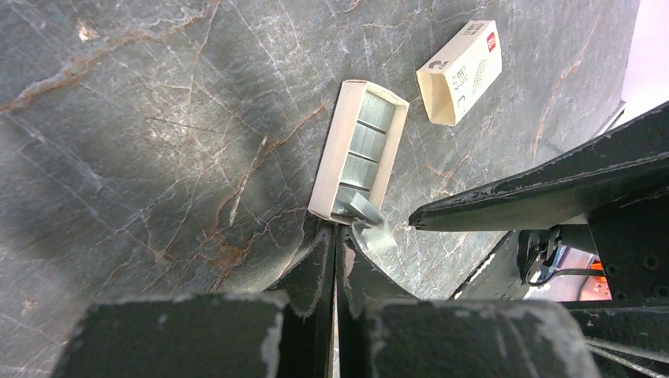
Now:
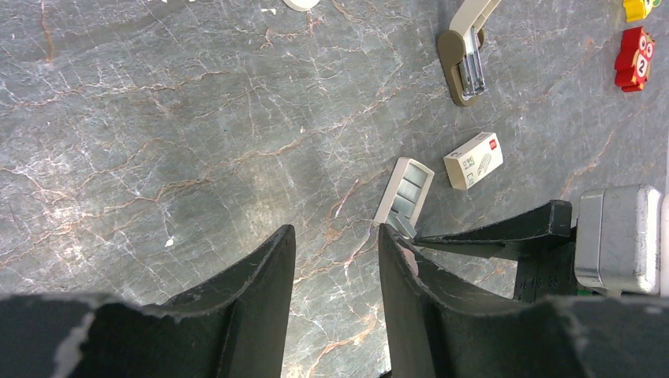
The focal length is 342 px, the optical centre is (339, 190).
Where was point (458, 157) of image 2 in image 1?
[444, 70]
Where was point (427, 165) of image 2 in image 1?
[393, 89]
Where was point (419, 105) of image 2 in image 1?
out of view
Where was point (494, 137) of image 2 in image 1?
[493, 28]
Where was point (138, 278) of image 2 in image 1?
out of view
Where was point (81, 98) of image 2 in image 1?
out of view
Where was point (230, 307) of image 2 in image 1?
on the gripper
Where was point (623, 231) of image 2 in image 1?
out of view
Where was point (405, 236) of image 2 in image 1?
[368, 224]
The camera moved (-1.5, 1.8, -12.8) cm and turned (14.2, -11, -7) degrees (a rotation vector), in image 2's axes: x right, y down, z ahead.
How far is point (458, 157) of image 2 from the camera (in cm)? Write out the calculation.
In image 1: (444, 70)
Lens distortion: small
Without the rotation = (444, 70) rotated by (-14.2, 11, 7) degrees = (523, 171)
Parallax in x = 523 - 458 = 65 px
Pixels from centre = 523 - 339 = 184 px
Depth = (focal length · move right - pixels from centre · move ahead) / parallax = (342 · (-1.5) - 184 · (-12.8)) / 65 = (-513 - (-2355.2)) / 65 = 1842.2 / 65 = 28.3 cm
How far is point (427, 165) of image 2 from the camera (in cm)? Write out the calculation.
In image 1: (393, 89)
Lens distortion: small
Without the rotation = (393, 89) rotated by (-14.2, 11, 7) degrees = (467, 185)
Parallax in x = 467 - 427 = 40 px
Pixels from centre = 467 - 339 = 128 px
Depth = (focal length · move right - pixels from centre · move ahead) / parallax = (342 · (-1.5) - 128 · (-12.8)) / 40 = (-513 - (-1638.4)) / 40 = 1125.4 / 40 = 28.1 cm
